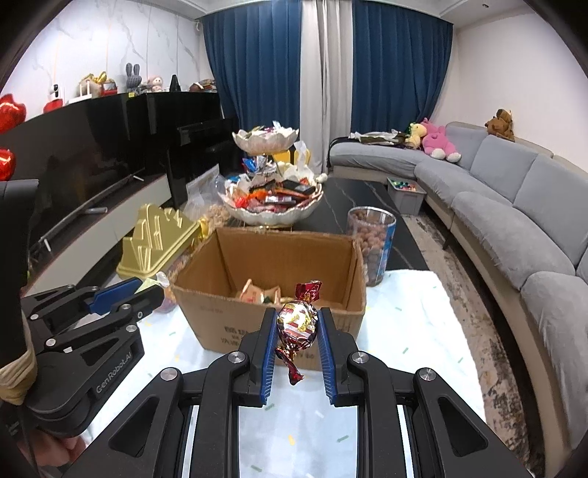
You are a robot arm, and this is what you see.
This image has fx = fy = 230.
checking depth order, the spot at (x=297, y=172) or the spot at (x=137, y=178) nearer the camera?
Answer:
The spot at (x=297, y=172).
Which is farther away in this picture, the spot at (x=341, y=266) or the spot at (x=179, y=148)?
Answer:
The spot at (x=179, y=148).
Which is the more faraway one, the spot at (x=420, y=353) or the spot at (x=116, y=178)?
Answer:
The spot at (x=116, y=178).
distance camera the spot at (x=310, y=319)
(Unit: centimeters)
Answer:
About 11.0 centimetres.
how far between the spot at (x=297, y=172) and the spot at (x=420, y=353)
(Unit: centimeters)
Answer:
About 73.9 centimetres.
